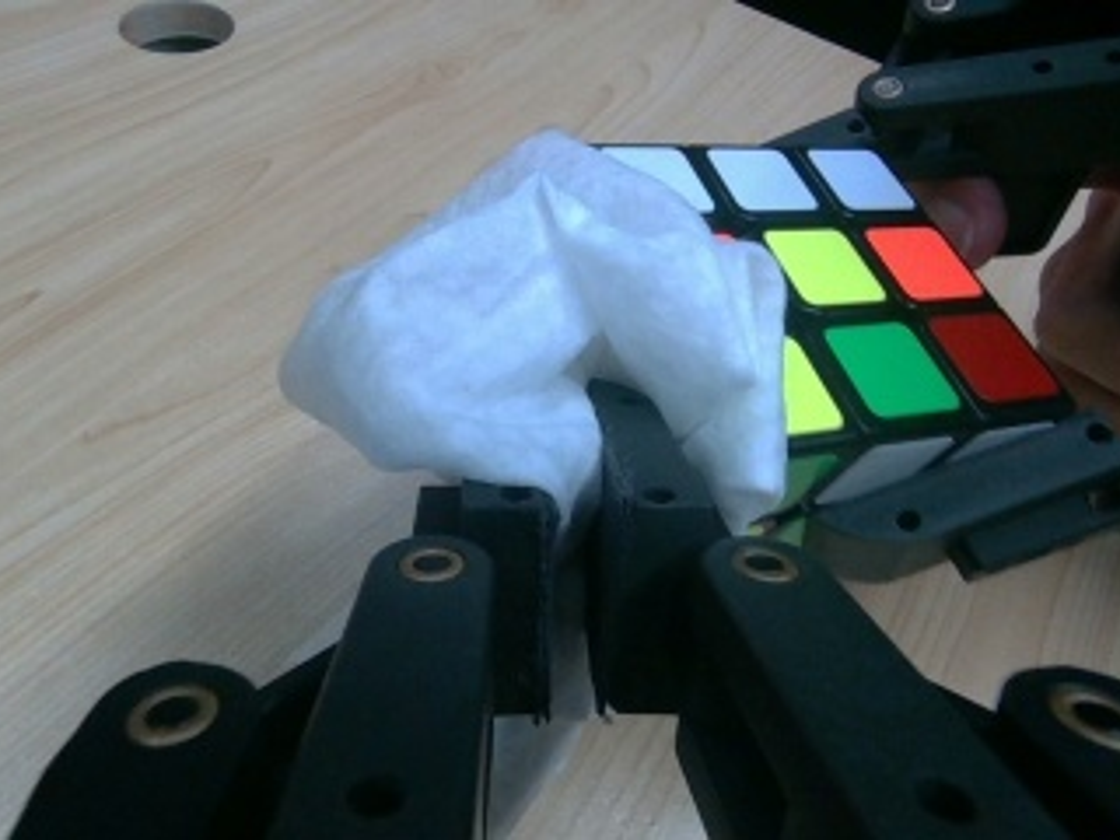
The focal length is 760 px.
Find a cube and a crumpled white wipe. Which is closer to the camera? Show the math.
Cube: at (880, 299), depth: about 13.4 cm
Crumpled white wipe: at (547, 351), depth: about 9.3 cm
Depths: 9.3 < 13.4
Closer: crumpled white wipe
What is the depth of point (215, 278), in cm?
24.8
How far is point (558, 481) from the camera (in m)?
0.088
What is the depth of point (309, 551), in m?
0.194
